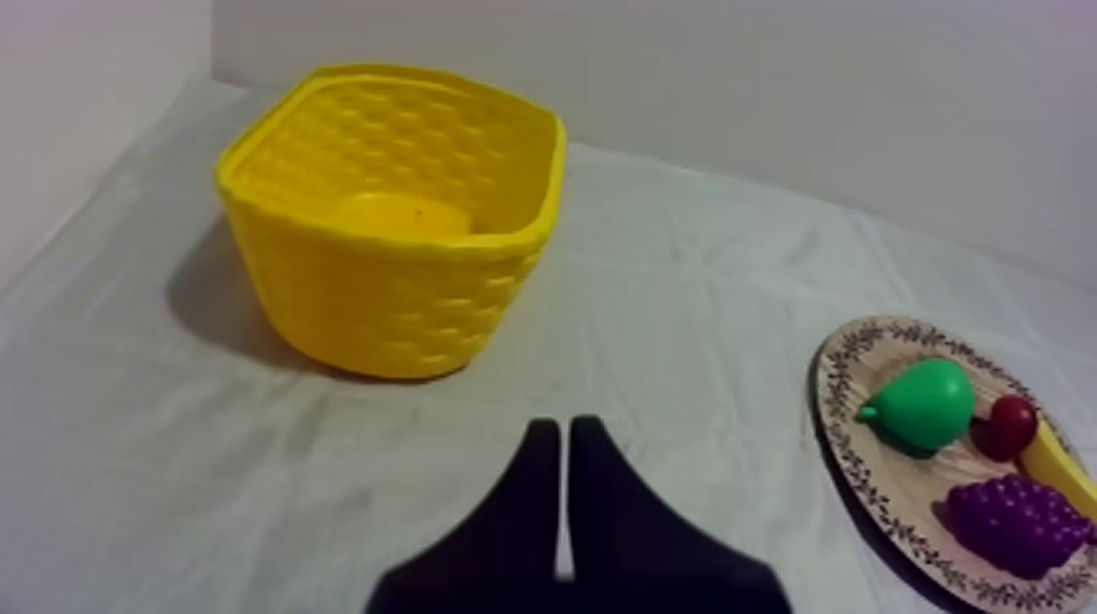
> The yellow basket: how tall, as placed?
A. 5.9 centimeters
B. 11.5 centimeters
B
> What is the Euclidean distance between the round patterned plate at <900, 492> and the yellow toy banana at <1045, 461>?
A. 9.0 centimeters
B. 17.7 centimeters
B
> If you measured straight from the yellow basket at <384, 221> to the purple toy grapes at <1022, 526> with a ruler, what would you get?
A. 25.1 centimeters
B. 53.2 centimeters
B
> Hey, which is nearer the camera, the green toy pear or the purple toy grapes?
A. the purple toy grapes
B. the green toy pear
A
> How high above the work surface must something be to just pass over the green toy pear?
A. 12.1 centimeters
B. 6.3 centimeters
B
